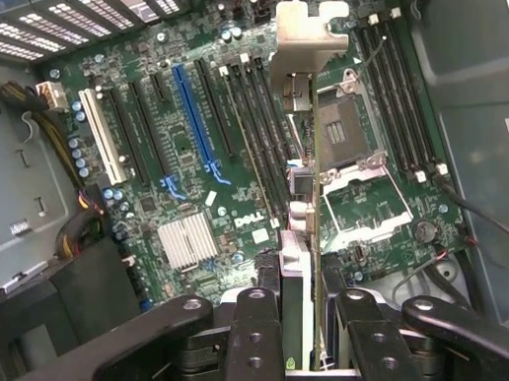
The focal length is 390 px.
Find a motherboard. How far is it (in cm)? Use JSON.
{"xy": [184, 139], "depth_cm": 34.8}
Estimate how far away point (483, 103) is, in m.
0.276
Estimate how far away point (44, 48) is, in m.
0.312
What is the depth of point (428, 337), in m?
0.097
